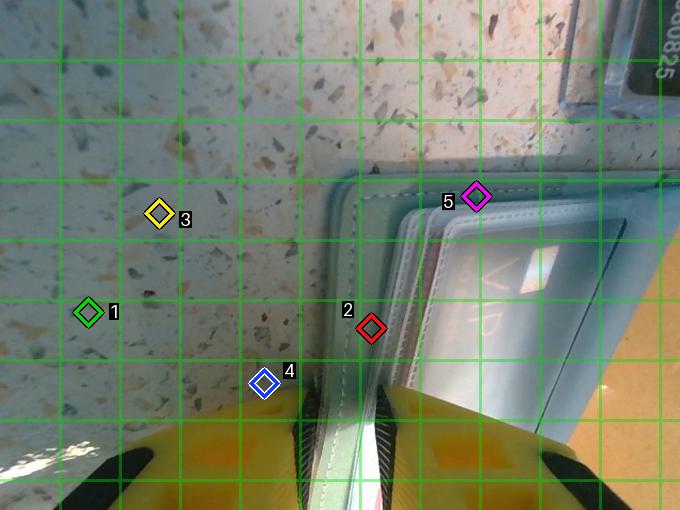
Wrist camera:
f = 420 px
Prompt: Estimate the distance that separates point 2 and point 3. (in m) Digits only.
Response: 0.047

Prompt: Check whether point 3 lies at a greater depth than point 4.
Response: no

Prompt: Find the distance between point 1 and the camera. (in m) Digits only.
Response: 0.061

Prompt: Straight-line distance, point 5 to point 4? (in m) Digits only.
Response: 0.059

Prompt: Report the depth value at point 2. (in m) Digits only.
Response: 0.086

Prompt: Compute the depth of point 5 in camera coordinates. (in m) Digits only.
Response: 0.087

